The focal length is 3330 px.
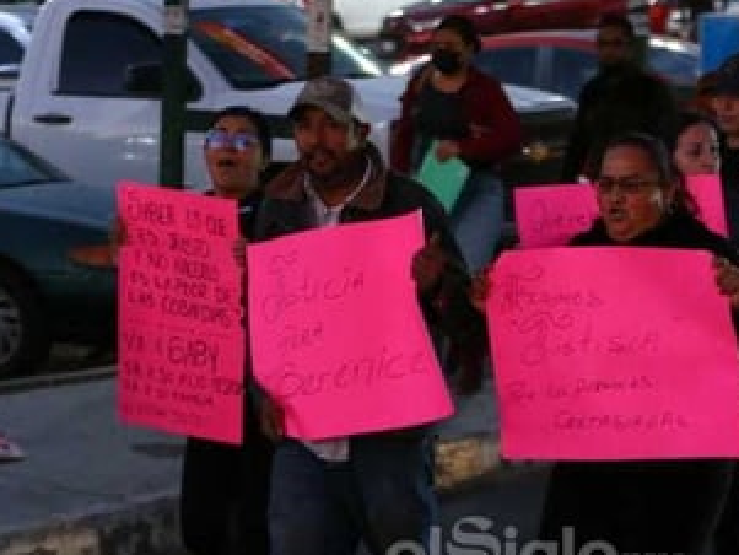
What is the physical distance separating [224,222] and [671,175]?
1.30m

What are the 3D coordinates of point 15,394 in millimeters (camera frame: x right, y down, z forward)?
(-1607, 530, 15119)

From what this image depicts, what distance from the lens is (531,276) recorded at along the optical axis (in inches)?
330

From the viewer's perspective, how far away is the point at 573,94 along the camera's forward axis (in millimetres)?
25454

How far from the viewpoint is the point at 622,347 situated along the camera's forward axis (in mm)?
8271

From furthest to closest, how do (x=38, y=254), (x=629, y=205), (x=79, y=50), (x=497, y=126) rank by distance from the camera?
(x=79, y=50)
(x=38, y=254)
(x=497, y=126)
(x=629, y=205)

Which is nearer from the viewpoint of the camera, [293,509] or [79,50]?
[293,509]

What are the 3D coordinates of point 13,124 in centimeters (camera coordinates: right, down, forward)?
(-225, -97, 2111)

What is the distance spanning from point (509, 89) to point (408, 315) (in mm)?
14420

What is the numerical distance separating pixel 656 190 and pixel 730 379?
51 centimetres

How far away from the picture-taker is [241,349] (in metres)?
8.79

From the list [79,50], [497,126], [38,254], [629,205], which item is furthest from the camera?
[79,50]

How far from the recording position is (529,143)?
20.7m

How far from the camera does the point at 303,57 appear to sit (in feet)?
69.2

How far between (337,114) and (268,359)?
0.65 m

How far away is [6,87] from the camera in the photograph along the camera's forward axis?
22894 mm

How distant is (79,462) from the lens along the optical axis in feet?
43.0

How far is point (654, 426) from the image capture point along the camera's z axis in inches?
322

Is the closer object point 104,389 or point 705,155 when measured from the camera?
point 705,155

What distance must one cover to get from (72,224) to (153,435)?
3.16 metres

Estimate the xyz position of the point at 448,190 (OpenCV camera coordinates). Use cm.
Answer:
(30, -33, 1271)

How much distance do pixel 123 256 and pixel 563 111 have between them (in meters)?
12.3

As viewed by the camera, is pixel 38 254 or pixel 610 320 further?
pixel 38 254
